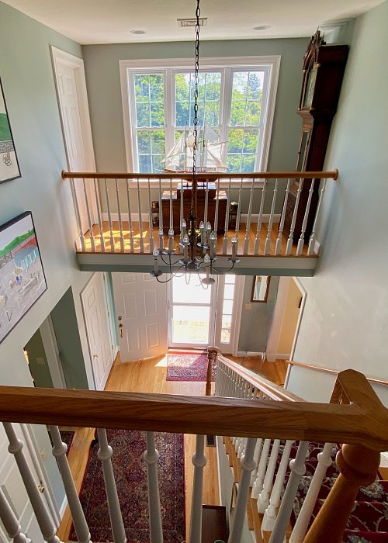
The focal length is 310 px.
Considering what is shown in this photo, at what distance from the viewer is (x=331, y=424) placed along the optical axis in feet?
1.89

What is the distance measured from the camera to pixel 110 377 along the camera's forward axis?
208 inches

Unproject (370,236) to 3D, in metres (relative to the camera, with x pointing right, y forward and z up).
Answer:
(1.43, 2.52, 0.28)

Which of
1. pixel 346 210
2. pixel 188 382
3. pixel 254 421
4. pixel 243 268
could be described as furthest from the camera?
pixel 188 382

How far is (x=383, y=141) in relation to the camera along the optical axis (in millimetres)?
2451

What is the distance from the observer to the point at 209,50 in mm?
4121

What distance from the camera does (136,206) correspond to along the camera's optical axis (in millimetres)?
4969

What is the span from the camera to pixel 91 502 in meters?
3.33

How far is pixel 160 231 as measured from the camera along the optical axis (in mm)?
3434

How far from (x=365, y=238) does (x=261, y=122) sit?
2699 millimetres

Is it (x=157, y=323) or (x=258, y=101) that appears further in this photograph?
(x=157, y=323)

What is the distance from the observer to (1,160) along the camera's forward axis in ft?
7.68

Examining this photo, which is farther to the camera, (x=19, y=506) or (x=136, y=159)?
(x=136, y=159)

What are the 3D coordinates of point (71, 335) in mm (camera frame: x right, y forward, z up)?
(-1528, 3900, -800)

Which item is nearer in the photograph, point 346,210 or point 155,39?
point 346,210

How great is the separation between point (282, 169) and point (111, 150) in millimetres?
2554

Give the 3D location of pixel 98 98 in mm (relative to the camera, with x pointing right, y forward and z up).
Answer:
(-1322, 4340, 2412)

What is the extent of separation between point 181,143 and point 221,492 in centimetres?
403

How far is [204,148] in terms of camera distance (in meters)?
4.02

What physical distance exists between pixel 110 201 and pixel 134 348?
2.57 m

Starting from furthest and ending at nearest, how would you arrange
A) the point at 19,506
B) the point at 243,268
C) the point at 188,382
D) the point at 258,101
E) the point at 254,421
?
the point at 188,382
the point at 258,101
the point at 243,268
the point at 19,506
the point at 254,421

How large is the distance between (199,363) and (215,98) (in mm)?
4332

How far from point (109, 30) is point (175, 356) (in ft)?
16.2
